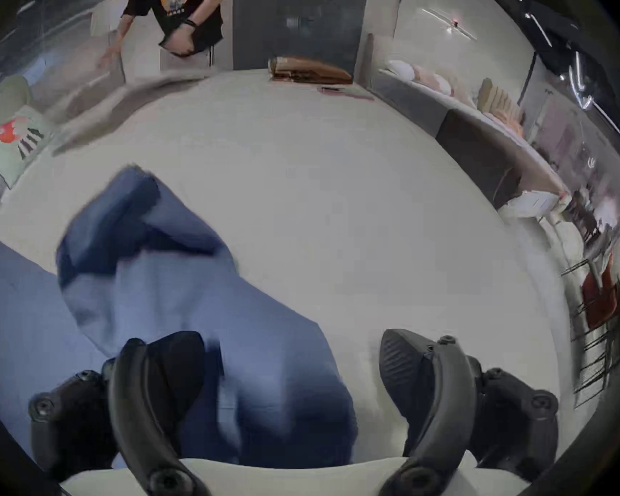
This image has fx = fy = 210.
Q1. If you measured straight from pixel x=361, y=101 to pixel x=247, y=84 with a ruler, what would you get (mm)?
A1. ~338 mm

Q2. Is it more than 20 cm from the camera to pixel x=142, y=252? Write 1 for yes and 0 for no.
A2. 0

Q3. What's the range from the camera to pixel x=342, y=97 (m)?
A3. ~0.456 m

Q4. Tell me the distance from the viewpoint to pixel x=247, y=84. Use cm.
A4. ~45.9 cm

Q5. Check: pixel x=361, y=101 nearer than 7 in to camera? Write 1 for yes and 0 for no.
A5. 0

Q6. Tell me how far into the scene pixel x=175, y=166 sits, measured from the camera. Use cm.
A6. ~21.1 cm

